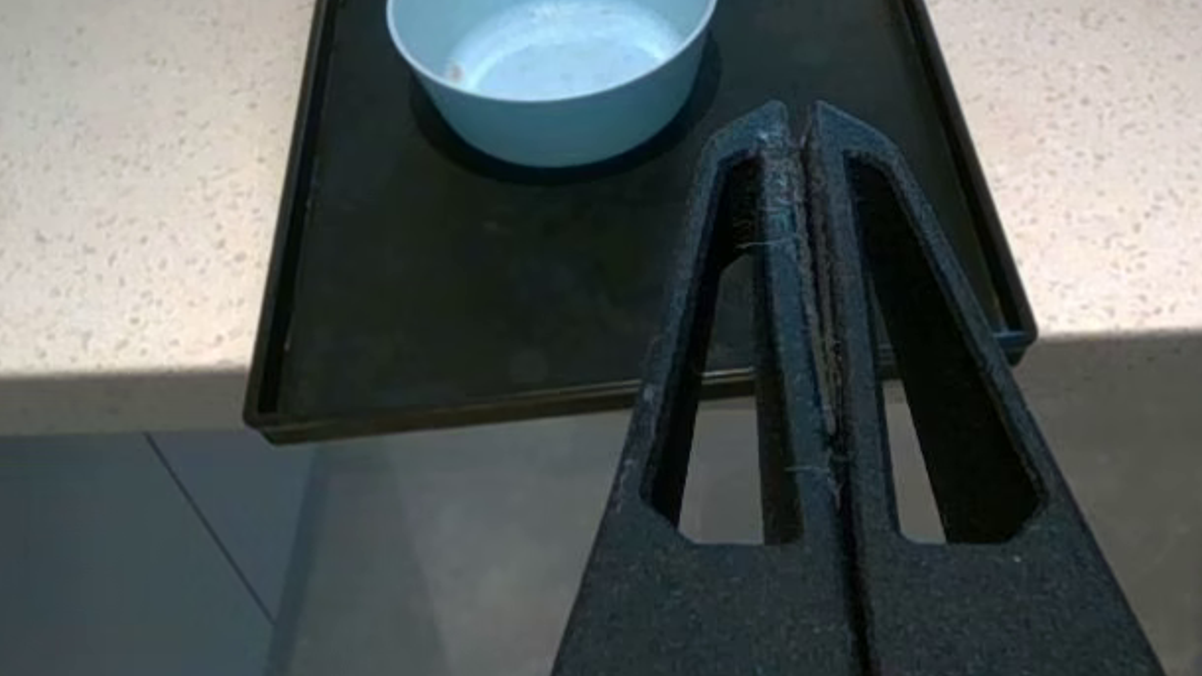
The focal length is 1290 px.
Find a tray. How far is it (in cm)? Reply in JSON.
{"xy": [471, 270], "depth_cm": 43.9}
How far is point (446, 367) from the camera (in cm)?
41.2
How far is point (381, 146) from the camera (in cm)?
48.3
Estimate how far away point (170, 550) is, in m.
0.934
